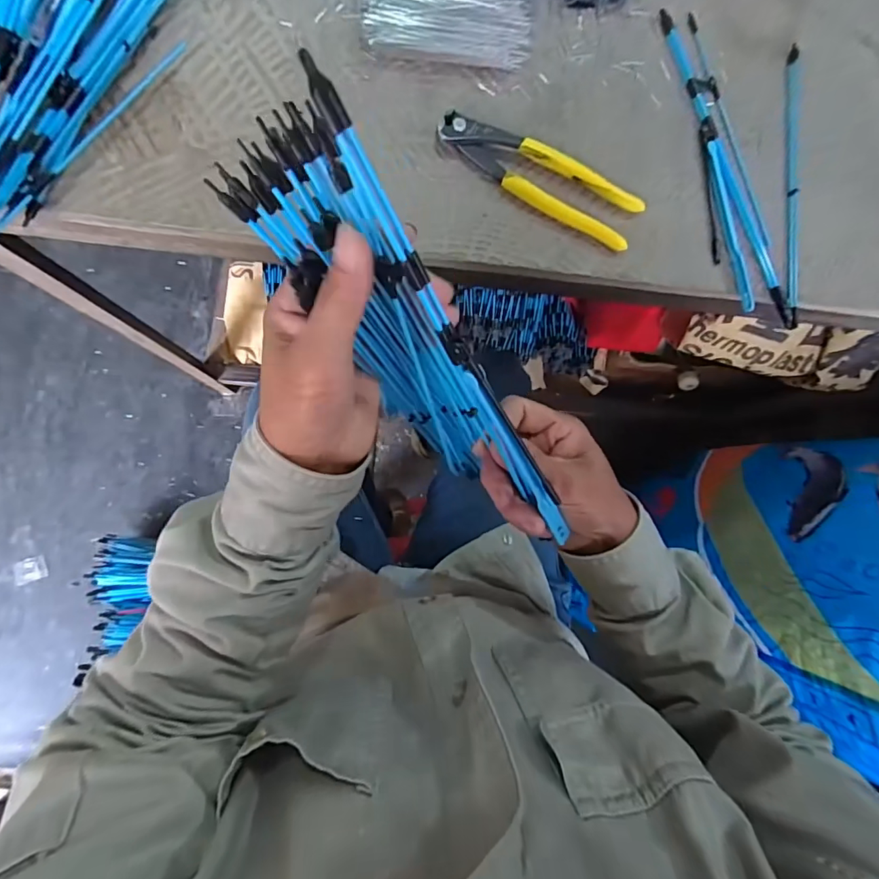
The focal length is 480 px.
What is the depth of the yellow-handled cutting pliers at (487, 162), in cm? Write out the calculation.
Edges: (436, 133), (627, 242)
True size parallel to the image plane ≈ 16.9 cm
Size in the image = √((627 − 436)² + (242 − 133)²) = 220 px
Distance = focal length × true size ÷ size in the image = 480 × 16.9 ÷ 220 = 36.9 cm
